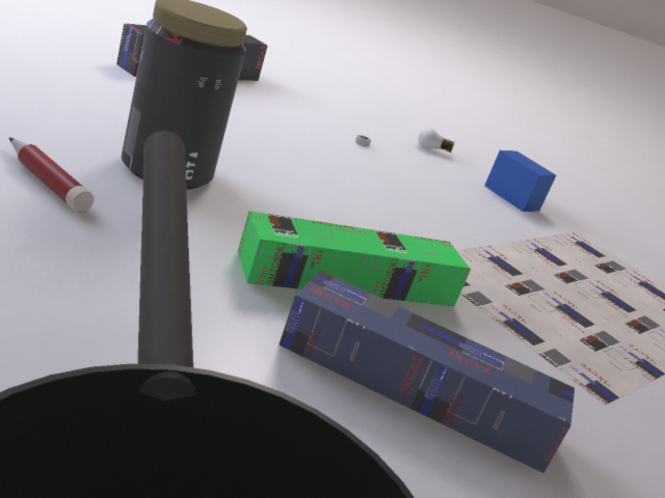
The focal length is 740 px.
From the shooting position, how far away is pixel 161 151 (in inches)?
15.48

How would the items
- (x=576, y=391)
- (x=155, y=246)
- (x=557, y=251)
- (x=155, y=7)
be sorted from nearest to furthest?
1. (x=155, y=246)
2. (x=576, y=391)
3. (x=155, y=7)
4. (x=557, y=251)

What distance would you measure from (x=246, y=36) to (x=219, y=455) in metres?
0.78

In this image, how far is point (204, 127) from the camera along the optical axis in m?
0.62

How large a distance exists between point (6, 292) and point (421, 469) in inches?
10.46

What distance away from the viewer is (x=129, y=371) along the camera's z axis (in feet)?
0.91

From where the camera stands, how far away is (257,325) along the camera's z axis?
499 mm

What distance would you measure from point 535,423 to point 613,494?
0.07m

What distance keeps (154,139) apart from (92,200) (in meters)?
0.18

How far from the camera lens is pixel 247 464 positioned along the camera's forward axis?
30.4 centimetres

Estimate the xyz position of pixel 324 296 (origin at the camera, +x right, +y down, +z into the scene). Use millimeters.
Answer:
(-5, 30, 478)

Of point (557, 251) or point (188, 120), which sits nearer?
point (188, 120)

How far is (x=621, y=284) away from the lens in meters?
0.76

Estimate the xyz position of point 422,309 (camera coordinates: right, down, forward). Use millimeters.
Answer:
(71, 48, 586)

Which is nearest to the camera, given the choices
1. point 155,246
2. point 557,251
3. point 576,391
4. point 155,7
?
point 155,246

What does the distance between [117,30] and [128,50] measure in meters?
0.17

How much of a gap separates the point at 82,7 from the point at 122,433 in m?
0.91

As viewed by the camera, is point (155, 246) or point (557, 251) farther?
point (557, 251)

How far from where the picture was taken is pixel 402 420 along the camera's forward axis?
455 mm

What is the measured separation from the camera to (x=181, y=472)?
30.9 centimetres

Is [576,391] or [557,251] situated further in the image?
[557,251]

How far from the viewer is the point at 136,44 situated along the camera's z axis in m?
0.85

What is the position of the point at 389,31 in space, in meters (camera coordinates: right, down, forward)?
(0.129, -0.494, 1.683)
